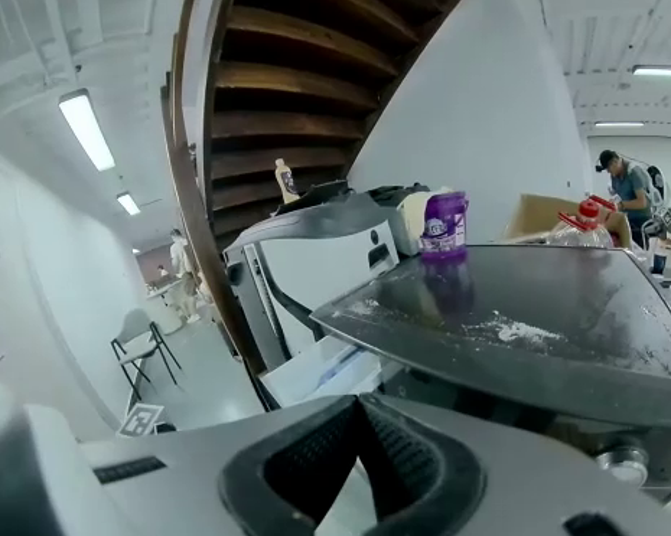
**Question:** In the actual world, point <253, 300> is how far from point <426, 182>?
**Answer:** They're about 4.6 ft apart.

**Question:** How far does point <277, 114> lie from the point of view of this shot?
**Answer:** Close to 4.0 ft.

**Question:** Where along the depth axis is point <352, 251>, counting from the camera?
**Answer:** Depth: 2.2 ft.

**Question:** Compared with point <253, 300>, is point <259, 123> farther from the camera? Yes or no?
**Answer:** yes

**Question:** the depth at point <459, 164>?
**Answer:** I'd say 4.1 ft.

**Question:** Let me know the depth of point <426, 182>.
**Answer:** 4.9 ft.

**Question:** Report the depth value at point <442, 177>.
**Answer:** Roughly 4.5 ft from the viewpoint.

